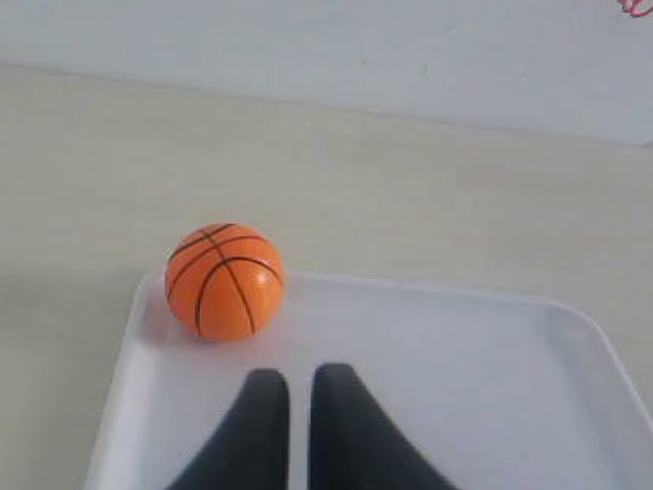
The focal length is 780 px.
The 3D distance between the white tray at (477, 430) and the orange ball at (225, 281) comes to 6 inches.
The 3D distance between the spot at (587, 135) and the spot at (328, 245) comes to 13 inches.
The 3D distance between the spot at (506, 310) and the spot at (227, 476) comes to 16 inches.
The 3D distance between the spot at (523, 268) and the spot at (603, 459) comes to 6 inches.
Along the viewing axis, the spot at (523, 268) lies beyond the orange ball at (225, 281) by 6 inches.
